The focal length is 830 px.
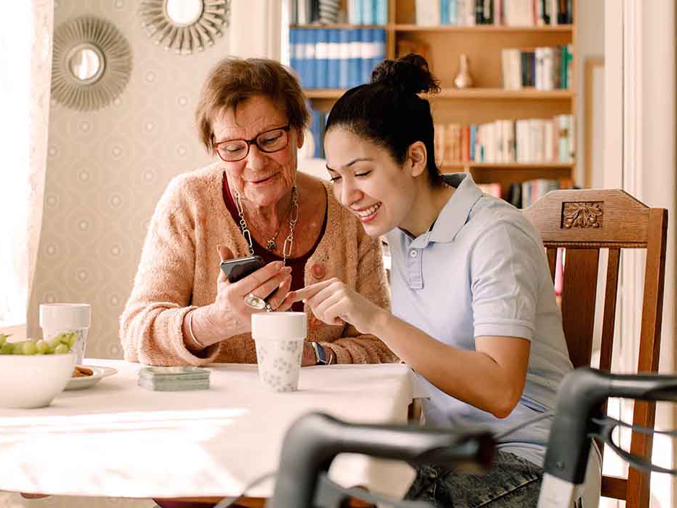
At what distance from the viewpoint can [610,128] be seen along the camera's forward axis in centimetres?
306

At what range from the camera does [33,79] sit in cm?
297

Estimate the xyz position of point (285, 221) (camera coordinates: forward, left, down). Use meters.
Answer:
(2.00, 0.13, -0.08)

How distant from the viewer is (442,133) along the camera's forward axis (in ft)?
18.6

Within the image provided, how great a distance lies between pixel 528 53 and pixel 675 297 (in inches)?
123

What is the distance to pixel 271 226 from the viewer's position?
6.48 ft

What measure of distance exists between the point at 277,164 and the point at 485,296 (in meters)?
0.65

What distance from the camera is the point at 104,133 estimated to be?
3.38 m

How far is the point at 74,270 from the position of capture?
132 inches

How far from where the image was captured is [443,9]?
5.53 metres

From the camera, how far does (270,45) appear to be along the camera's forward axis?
3.15m

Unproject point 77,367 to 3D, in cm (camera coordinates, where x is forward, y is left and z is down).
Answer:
(137, 43, 19)

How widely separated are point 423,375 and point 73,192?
2.37 m

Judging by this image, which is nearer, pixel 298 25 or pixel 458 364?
pixel 458 364

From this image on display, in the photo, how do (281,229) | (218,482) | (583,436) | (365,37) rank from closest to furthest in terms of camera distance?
(583,436)
(218,482)
(281,229)
(365,37)

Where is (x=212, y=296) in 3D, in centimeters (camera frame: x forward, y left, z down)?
(190, 29, 10)

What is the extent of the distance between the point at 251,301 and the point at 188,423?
1.59 ft

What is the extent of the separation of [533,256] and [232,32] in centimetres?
202

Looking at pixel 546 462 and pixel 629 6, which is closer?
pixel 546 462

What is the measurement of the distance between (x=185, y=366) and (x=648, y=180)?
76.7 inches

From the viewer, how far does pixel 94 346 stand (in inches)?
131

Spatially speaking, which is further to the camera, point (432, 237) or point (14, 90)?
point (14, 90)

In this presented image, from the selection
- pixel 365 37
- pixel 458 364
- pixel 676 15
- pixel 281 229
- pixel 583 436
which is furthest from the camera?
pixel 365 37
